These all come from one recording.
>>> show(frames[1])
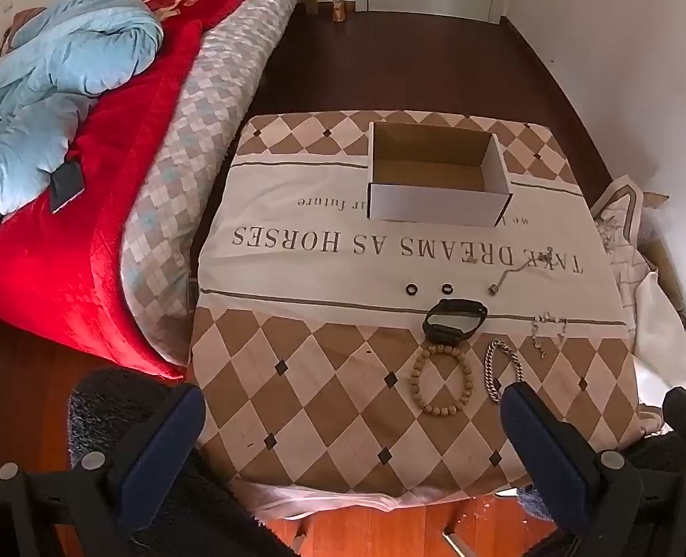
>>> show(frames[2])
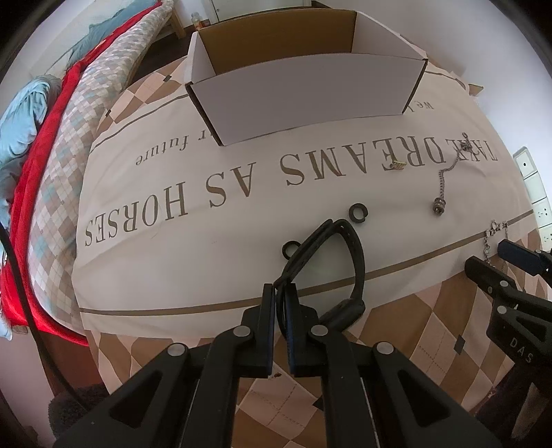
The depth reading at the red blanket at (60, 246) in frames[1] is 413 mm.
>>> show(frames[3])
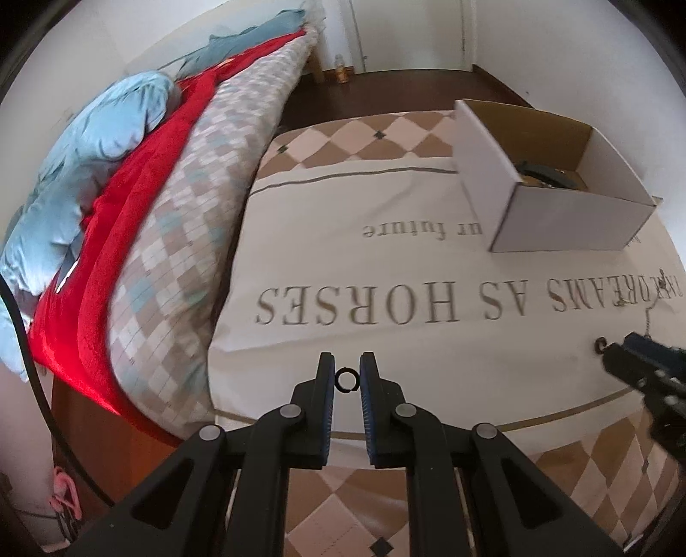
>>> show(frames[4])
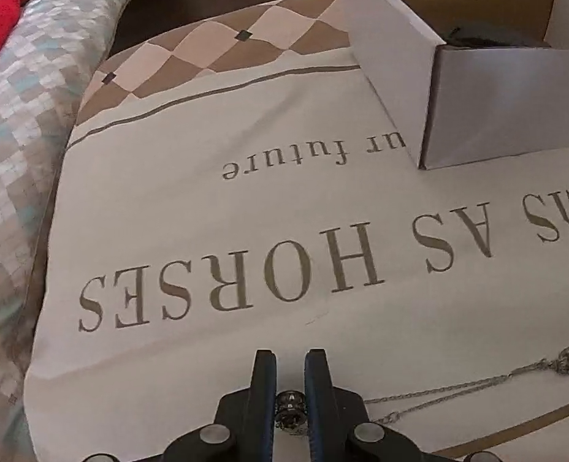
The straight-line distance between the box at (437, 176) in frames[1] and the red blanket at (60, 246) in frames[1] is 583 mm.
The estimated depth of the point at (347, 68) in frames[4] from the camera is 230 mm.
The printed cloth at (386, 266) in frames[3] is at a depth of 189 mm.
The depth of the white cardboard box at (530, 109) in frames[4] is 144 mm.
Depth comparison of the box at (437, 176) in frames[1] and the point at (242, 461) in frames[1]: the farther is the box at (437, 176) in frames[1].
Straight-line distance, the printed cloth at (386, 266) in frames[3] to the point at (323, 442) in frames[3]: 141 mm.
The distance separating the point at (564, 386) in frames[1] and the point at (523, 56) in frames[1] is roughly 1963 mm.
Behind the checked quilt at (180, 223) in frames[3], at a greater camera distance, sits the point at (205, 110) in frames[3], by 130 mm.
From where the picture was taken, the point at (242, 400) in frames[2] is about 117 mm away.
